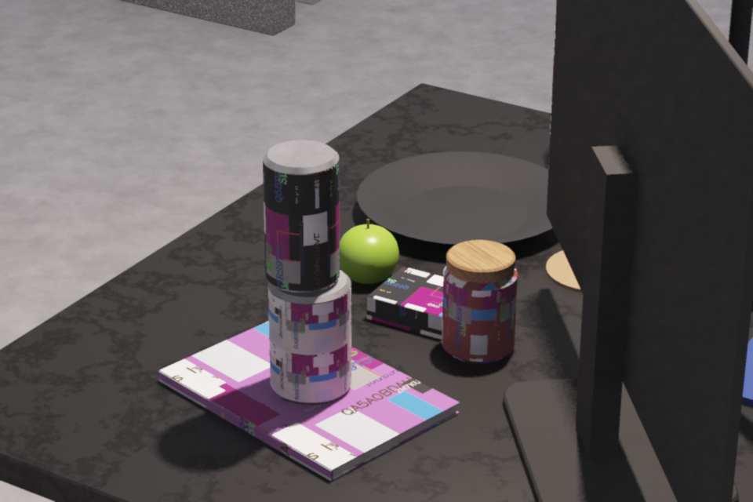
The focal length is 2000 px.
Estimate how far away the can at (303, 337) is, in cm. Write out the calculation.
True span ≈ 7.3 cm
Edge pixels: (269, 337), (351, 337)
Span in the image = 351 - 269 = 82 px
Depth = focal length · true span / span in the image = 2000 · 7.3 / 82 = 178.0 cm
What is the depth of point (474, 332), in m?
1.86
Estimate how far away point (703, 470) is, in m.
1.46
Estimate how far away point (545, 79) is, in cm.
436.4
